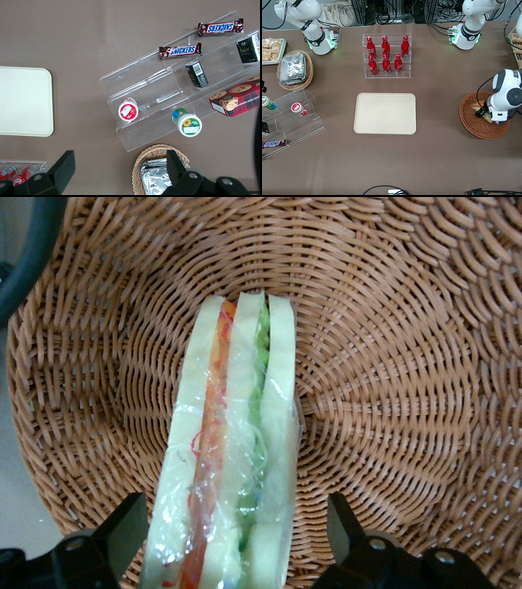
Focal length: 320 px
Q: Q: distance between the basket located at (391, 361) and the surface at (357, 334)? No need to be exact.
A: around 2 cm
Q: How far away from the viewer does the surface at (357, 334) sit? No need to be exact.
A: around 17 cm
Q: How far is the surface at (462, 425) from where the picture was taken? No need to be exact.
A: around 17 cm
